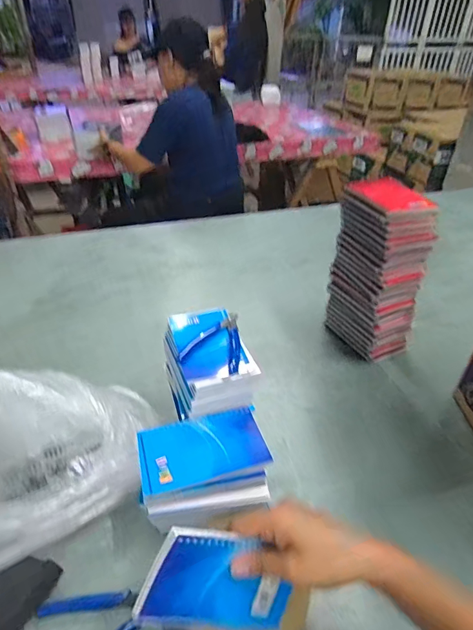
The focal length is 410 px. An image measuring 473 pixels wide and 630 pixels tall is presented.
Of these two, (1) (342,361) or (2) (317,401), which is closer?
(2) (317,401)

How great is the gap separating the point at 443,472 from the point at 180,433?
0.38 meters

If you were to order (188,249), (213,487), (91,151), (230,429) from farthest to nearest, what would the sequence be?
1. (91,151)
2. (188,249)
3. (230,429)
4. (213,487)

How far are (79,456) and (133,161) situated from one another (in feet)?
4.59

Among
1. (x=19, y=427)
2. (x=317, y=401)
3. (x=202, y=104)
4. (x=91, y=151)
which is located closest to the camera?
(x=19, y=427)

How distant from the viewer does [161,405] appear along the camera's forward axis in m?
0.62

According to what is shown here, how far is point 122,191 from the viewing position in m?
2.29

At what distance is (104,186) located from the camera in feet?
7.67

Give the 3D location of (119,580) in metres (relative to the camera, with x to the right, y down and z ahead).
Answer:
(-0.127, 0.290, 0.431)

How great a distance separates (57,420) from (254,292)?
504mm

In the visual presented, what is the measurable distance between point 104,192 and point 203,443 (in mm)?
2206

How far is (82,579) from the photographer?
1.404 ft

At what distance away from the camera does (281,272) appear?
3.211 ft

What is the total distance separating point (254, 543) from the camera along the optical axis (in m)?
0.32

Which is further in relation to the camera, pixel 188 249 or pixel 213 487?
pixel 188 249

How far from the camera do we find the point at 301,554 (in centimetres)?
30.7

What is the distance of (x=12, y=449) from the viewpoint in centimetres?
50.4

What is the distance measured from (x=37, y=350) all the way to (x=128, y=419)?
0.33 meters

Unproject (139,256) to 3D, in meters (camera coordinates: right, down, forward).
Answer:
(-0.250, -0.150, 1.047)

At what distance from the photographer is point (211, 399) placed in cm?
47.1

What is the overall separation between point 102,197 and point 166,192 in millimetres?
826

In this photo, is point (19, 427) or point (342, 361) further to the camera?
point (342, 361)

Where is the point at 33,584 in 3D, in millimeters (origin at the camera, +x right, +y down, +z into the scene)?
(-213, 282, 411)
